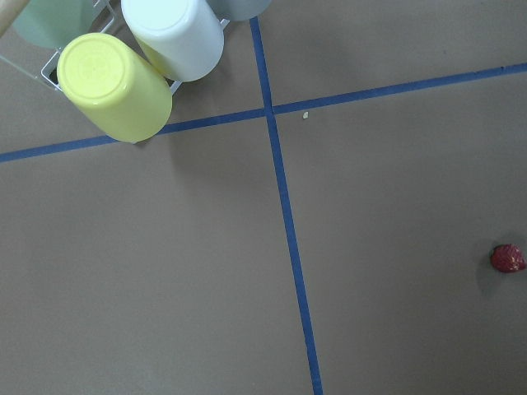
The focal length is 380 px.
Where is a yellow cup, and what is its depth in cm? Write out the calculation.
Location: (104, 78)
Edge pixels: (66, 47), (161, 127)
Apparent span = √((161 − 66)² + (127 − 47)²) = 124 px
Real span ≈ 9.6 cm
Depth = focal length × real span ÷ apparent span = 380 × 9.6 ÷ 124 = 29.4 cm
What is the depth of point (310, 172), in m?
0.424
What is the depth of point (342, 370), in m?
0.412
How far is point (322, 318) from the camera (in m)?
0.415
